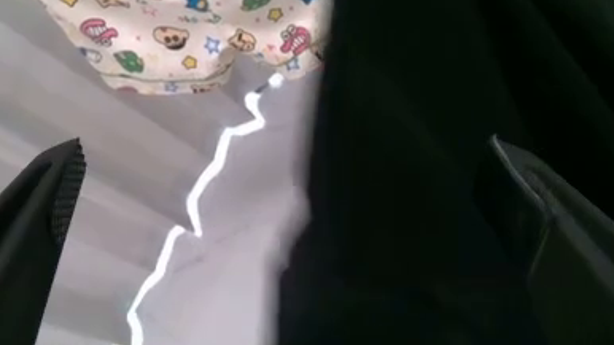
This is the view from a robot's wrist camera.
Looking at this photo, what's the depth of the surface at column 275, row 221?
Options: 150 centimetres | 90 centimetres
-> 150 centimetres
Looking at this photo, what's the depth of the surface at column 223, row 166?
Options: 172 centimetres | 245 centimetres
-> 172 centimetres
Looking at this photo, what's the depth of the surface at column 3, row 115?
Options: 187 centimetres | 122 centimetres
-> 122 centimetres
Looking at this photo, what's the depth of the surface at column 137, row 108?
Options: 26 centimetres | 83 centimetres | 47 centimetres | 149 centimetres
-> 149 centimetres
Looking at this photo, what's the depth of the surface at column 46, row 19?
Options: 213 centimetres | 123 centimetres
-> 123 centimetres
